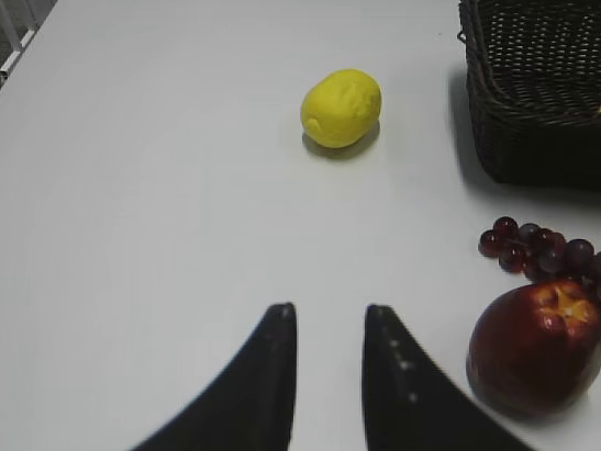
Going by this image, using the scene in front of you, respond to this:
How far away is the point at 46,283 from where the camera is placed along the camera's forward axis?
38.2 centimetres

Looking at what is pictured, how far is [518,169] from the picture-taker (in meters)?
0.413

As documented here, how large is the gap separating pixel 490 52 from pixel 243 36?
0.250m

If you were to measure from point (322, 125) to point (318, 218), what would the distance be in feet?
0.252

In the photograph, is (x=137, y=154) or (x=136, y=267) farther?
(x=137, y=154)

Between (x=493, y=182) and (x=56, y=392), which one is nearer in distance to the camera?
(x=56, y=392)

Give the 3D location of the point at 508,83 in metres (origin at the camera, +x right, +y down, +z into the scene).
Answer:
(0.201, -0.137, 0.515)

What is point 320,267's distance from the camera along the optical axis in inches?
15.25

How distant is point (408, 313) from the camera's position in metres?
0.375

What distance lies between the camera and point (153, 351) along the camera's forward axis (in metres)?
0.351

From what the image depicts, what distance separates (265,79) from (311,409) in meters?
0.317

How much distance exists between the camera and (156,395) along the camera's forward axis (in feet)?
1.100

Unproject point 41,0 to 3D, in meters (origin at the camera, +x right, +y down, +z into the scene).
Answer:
(-0.327, -0.285, 0.687)

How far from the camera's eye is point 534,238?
37.1 cm

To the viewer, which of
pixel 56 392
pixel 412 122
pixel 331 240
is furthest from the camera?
pixel 412 122

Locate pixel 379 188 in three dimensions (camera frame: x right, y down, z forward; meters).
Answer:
(0.064, -0.030, 0.434)

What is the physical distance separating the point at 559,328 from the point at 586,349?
0.058 feet

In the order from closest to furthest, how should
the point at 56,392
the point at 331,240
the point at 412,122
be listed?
the point at 56,392 → the point at 331,240 → the point at 412,122

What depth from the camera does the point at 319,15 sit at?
0.589 m

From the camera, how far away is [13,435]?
0.326 meters

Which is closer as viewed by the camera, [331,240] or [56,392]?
[56,392]

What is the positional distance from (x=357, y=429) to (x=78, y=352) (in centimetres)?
18.0

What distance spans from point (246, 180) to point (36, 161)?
172 mm
